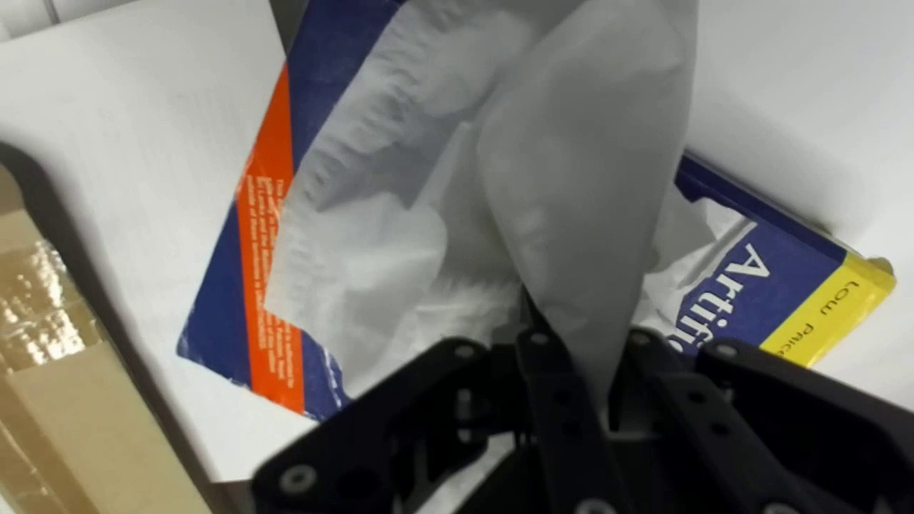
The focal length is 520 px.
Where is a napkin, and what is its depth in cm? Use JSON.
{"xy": [585, 158], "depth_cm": 14.3}
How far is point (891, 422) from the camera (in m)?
0.096
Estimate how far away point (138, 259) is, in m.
0.227
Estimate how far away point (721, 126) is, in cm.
22.4
